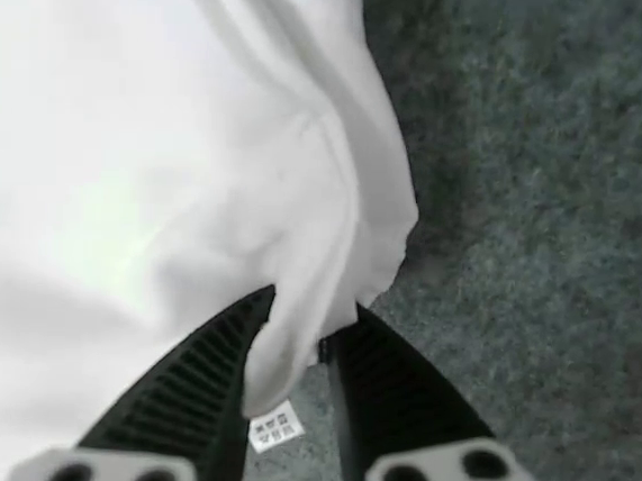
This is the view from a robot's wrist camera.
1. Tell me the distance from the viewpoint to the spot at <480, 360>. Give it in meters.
around 0.130 m
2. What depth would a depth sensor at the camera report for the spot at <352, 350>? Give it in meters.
around 0.104 m
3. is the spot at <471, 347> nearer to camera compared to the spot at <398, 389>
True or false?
false
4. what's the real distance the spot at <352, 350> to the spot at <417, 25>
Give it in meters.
around 0.064 m
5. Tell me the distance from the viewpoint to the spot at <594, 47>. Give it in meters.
around 0.096 m
